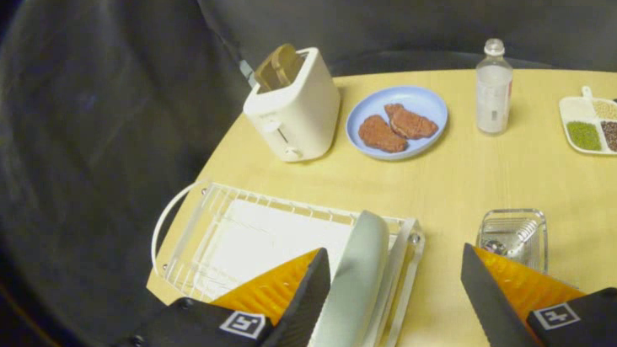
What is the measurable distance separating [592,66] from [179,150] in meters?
1.25

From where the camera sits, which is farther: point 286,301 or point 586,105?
point 586,105

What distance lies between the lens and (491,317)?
0.08m

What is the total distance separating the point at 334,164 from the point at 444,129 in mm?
229

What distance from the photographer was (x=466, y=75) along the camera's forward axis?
528 millimetres

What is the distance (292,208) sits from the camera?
20.21 inches

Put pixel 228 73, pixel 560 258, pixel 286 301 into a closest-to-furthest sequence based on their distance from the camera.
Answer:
1. pixel 286 301
2. pixel 560 258
3. pixel 228 73

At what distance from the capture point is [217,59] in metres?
0.88

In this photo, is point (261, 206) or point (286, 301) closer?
point (286, 301)

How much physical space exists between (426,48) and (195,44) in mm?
746

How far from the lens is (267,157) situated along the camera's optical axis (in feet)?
2.16

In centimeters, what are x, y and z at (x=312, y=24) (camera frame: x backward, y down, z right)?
(-71.9, -50.1, -2.1)

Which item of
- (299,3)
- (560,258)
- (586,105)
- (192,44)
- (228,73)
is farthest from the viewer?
(228,73)

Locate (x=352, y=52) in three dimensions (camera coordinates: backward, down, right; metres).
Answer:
(-0.763, -0.422, 0.116)

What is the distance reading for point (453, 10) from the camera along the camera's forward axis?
499mm

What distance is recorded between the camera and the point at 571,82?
368 mm

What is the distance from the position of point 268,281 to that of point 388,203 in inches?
13.74

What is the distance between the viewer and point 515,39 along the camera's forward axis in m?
0.47

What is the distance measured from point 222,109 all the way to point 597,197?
3.535 feet

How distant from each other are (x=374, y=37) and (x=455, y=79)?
0.965ft

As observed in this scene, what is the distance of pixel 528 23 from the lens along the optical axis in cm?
40.7

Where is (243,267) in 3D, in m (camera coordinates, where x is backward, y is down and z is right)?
(-0.480, 0.197, -0.133)

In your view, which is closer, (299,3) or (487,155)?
(487,155)
